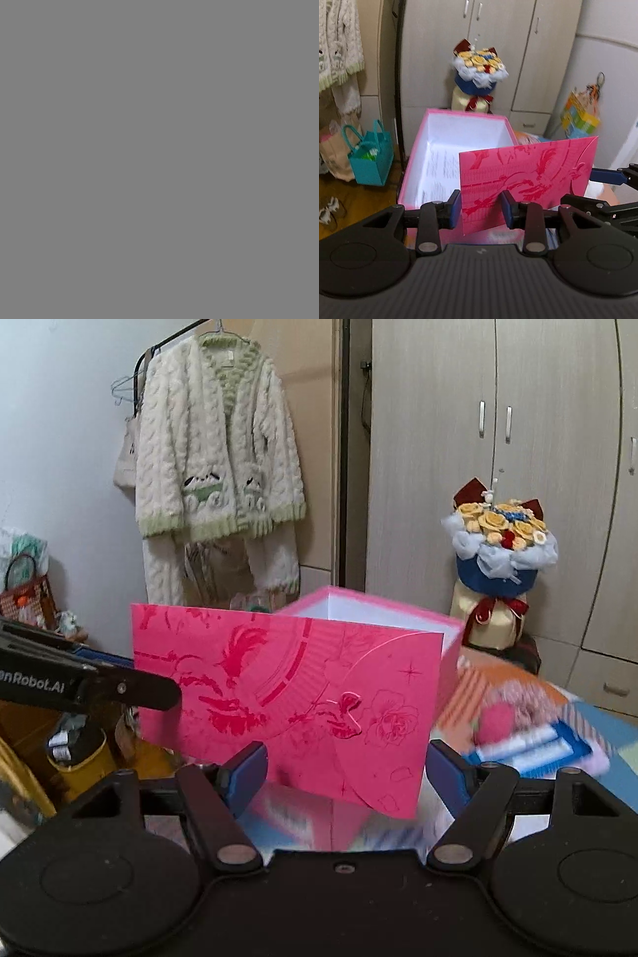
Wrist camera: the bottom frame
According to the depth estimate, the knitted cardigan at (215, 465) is 93 cm from the camera.
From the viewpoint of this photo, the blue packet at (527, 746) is 32 cm away.
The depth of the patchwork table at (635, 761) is 34 cm.
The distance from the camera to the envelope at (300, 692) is 15 cm.
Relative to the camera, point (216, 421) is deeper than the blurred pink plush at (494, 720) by 52 cm.
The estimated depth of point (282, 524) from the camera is 125 cm.
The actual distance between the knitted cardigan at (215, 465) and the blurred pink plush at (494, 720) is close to 94 cm.
